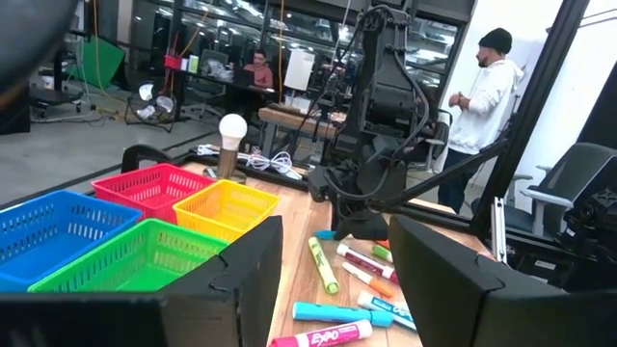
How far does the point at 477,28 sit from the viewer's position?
3.870 m

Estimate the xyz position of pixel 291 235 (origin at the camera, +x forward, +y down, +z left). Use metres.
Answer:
(0.545, 0.103, 0.033)

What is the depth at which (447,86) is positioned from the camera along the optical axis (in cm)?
414.9

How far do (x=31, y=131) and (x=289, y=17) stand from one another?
3.317 m

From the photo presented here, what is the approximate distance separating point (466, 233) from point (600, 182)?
1.517 m

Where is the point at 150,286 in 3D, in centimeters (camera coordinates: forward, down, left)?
(34.7, 12.4, 17.9)

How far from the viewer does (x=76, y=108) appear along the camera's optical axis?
156.42 inches

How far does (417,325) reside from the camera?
86mm

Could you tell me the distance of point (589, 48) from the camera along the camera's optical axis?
2990 millimetres

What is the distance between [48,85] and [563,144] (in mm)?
5716

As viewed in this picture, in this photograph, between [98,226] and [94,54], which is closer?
[98,226]

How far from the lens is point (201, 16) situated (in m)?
4.240

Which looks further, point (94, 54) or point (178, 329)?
point (94, 54)

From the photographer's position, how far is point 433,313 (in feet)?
0.254

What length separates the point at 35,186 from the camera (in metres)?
2.162

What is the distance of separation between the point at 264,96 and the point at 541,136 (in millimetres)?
3282

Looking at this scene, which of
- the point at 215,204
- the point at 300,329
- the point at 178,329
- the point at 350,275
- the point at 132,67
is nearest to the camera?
the point at 178,329
